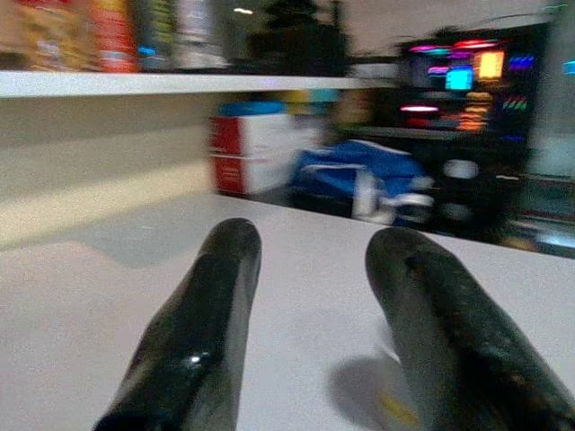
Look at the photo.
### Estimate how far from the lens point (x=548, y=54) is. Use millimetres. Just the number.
856

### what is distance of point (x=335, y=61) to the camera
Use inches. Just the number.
39.9

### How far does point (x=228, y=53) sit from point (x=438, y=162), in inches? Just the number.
23.9

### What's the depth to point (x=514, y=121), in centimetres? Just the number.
93.3

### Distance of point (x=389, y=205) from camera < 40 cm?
No.

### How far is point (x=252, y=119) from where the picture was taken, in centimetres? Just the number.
86.9

